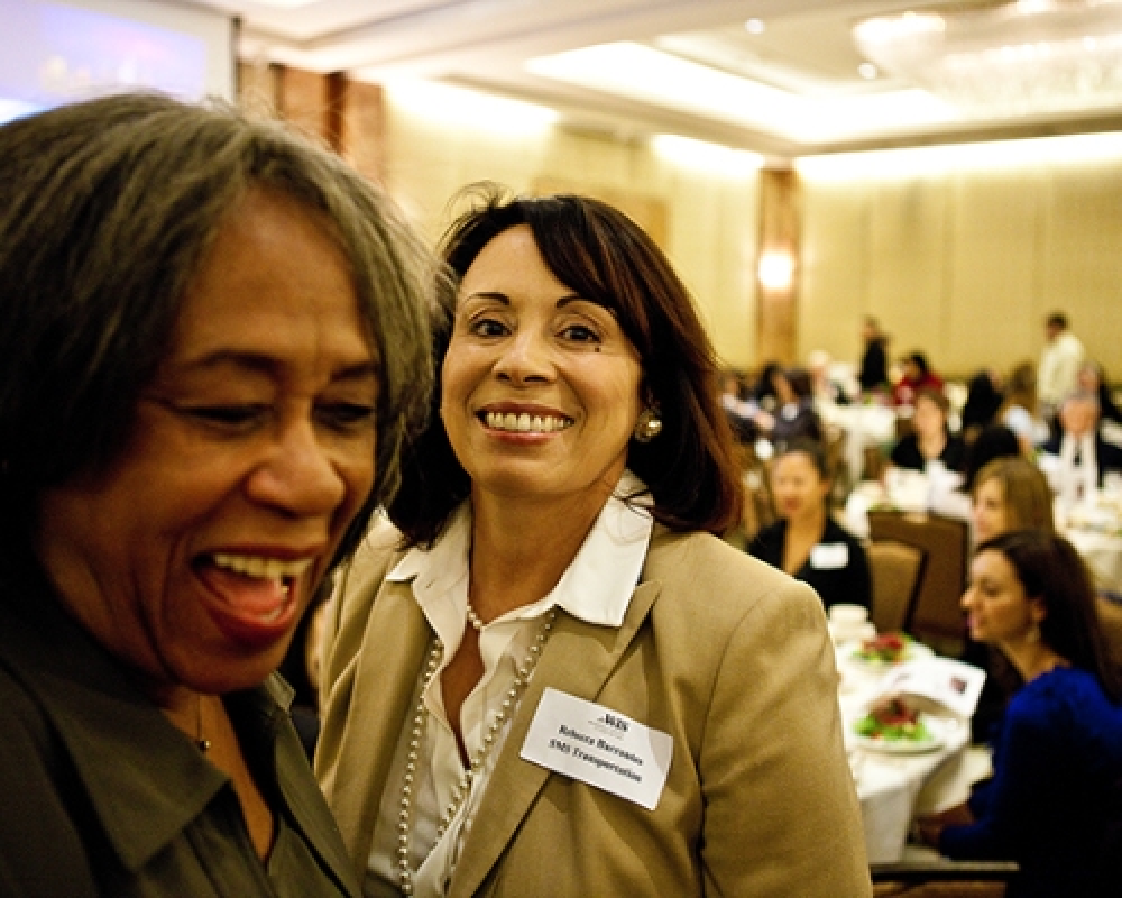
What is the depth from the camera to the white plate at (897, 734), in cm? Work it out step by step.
Edges: (856, 738), (940, 738)
Actual span parallel to the image plane ≈ 24.4 cm
Span in the image = 940 - 856 = 84 px
Focal length ≈ 990 px
Depth = focal length · actual span / span in the image = 990 · 24.4 / 84 = 287.6 cm
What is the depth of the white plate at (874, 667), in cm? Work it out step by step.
Edges: (834, 659), (935, 654)
Actual span parallel to the image plane ≈ 37.3 cm
Span in the image = √((935 - 834)² + (659 - 654)²) = 101 px
Depth = focal length · actual span / span in the image = 990 · 37.3 / 101 = 365.6 cm
